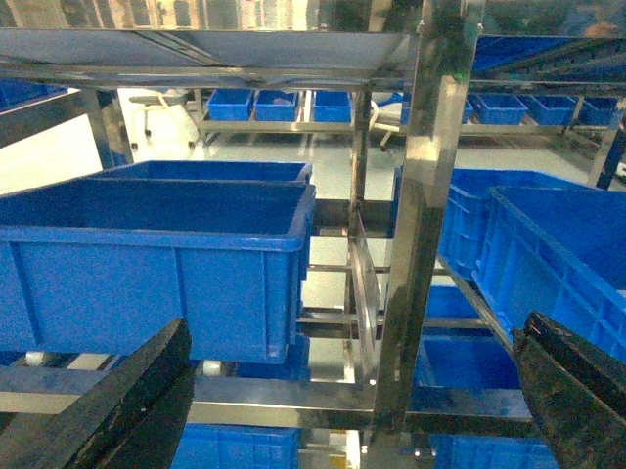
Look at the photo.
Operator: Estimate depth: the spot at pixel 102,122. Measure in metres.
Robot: 1.035
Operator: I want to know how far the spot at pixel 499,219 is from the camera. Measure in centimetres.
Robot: 60.2
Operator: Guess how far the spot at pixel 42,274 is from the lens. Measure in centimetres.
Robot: 46.2
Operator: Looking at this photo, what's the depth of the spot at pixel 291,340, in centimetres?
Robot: 51.0
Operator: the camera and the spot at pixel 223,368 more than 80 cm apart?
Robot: No.
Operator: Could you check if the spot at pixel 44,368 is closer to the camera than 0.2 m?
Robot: No.
